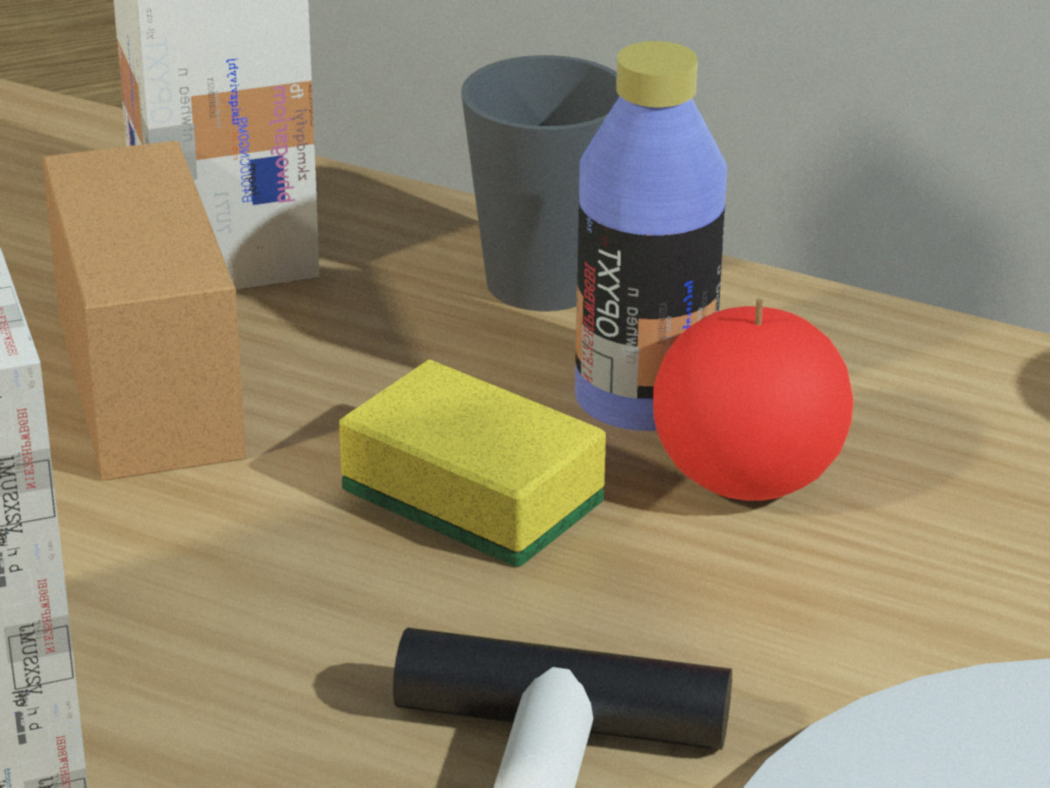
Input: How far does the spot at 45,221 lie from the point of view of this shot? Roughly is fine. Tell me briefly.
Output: Roughly 1.14 metres.
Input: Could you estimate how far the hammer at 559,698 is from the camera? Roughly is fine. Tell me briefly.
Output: That's 0.82 metres.
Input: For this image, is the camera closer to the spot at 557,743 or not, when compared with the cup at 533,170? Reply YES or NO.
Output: YES.
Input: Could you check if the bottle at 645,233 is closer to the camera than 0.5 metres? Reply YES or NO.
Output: NO.
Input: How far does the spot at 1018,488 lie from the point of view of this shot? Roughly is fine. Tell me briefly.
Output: The depth is 0.97 metres.
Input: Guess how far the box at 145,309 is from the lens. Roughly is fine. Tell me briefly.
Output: I'd estimate 0.93 metres.
